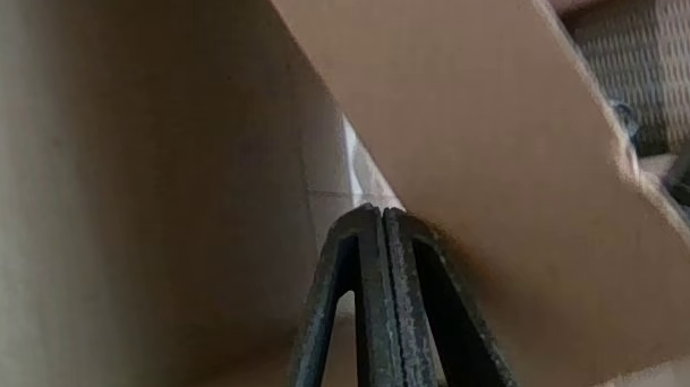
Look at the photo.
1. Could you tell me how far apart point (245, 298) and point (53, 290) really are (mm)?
The distance of point (245, 298) from point (53, 290) is about 114 mm.
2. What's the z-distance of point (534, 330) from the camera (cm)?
The distance from the camera to point (534, 330) is 13.1 cm.
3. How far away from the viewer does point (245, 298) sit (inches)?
Seen from the camera, point (245, 298) lies at a depth of 11.9 in.
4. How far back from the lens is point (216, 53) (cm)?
Point (216, 53) lies at roughly 31.7 cm from the camera.
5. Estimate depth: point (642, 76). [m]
The distance from the camera to point (642, 76) is 1.186 m.
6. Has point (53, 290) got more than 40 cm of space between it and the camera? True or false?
False.
